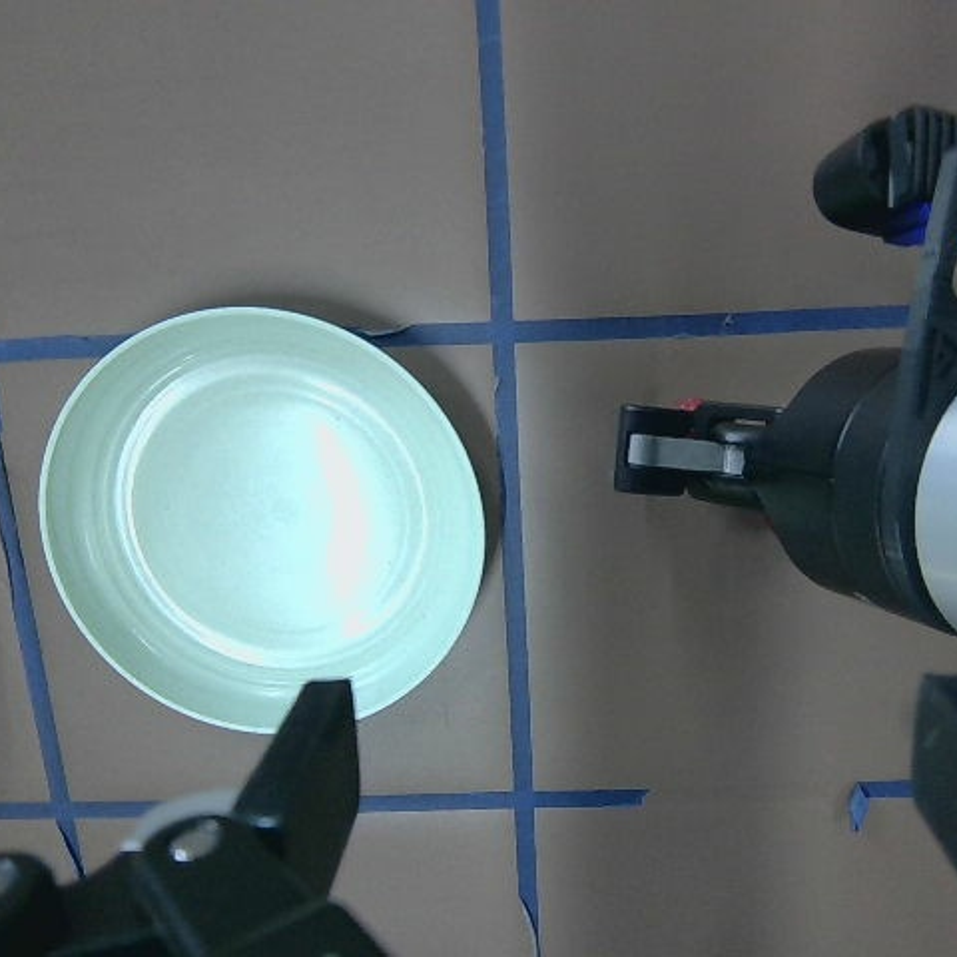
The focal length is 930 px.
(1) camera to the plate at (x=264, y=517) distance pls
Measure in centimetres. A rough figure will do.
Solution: Depth: 43 cm.
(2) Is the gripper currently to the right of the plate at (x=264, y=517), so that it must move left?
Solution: yes
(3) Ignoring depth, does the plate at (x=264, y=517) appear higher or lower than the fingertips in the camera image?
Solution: In the camera image, the plate at (x=264, y=517) appears higher than the fingertips.
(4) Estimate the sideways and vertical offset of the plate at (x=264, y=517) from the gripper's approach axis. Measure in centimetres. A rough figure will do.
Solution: It's 16 cm to the left and 4 cm down.
